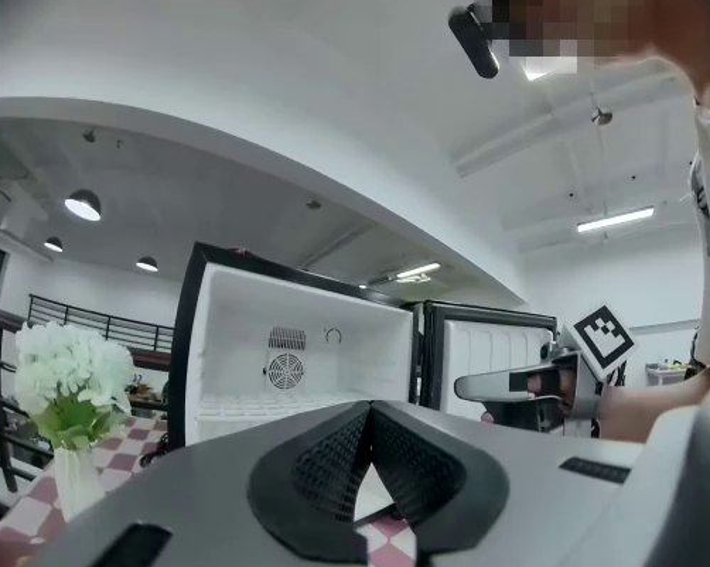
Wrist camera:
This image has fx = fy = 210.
1. Where in the image can you see a fridge?
[297, 359]
